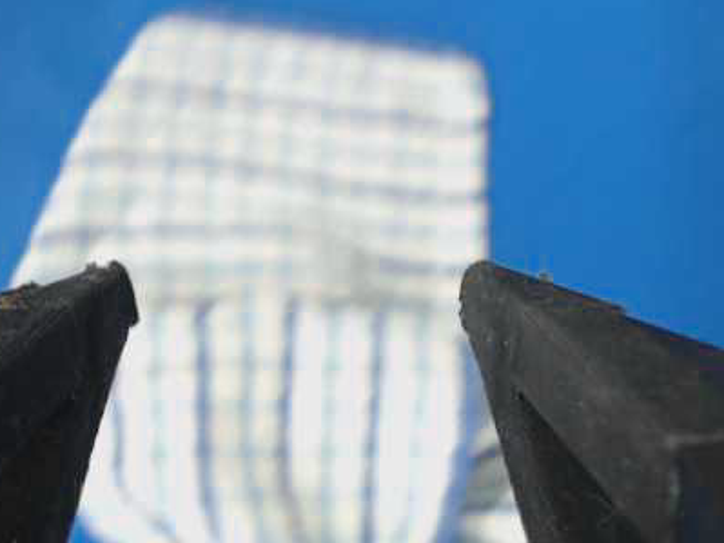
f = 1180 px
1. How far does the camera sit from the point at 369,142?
about 40.8 centimeters
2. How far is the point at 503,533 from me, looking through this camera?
about 36.2 centimeters
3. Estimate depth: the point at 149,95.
about 40.9 centimeters
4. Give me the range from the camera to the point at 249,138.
about 40.7 centimeters
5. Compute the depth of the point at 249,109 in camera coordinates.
about 41.0 centimeters
